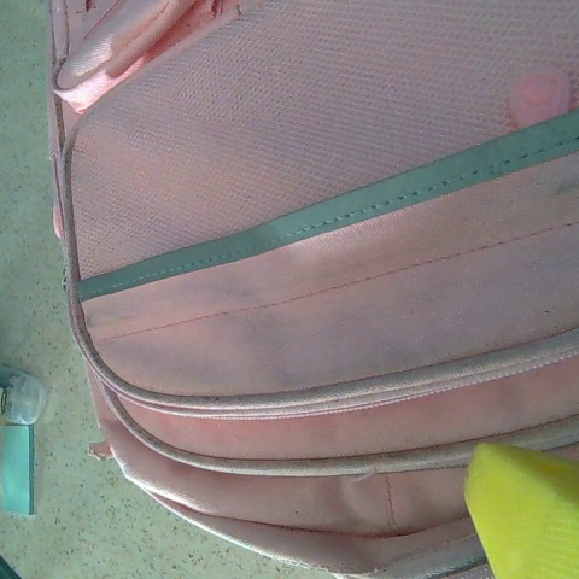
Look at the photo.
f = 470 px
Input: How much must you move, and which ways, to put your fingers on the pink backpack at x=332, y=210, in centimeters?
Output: 3.4cm right, 2.9cm up and 8.1cm forward
